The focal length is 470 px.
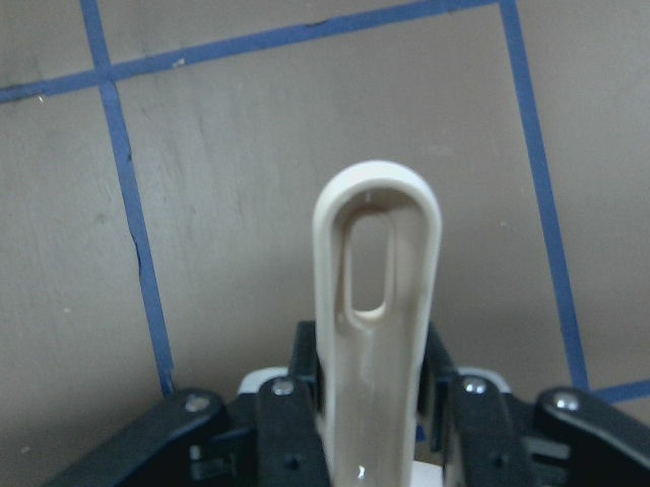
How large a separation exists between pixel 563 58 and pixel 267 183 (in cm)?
19.4

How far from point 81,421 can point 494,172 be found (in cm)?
28.9

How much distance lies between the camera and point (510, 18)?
285 mm

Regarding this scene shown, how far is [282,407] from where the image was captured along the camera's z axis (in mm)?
101

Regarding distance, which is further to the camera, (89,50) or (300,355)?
(89,50)

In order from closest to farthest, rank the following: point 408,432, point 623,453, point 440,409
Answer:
point 623,453 → point 440,409 → point 408,432

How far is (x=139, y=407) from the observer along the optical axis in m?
0.28

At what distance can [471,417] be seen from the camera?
9.6 centimetres

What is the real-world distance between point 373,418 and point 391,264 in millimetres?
56

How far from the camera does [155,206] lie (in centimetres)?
28.7

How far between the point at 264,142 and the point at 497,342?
0.603ft

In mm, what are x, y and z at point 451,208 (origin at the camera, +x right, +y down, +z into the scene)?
(73, -20, 281)

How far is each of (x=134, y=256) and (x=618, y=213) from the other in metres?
0.29

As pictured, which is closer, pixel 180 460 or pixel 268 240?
pixel 180 460

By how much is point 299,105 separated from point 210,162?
6.4cm

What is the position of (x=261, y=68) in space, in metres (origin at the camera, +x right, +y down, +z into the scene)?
(-0.042, -0.107, 0.289)

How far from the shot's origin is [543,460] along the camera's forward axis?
106 mm

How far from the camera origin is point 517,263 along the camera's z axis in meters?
0.28

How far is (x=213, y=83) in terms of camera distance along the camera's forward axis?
289mm

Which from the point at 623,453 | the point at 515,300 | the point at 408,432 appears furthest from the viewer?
the point at 515,300

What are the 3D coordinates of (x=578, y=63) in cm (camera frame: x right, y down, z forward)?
(15.0, -10.8, 28.2)

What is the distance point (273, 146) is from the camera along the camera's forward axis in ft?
0.94
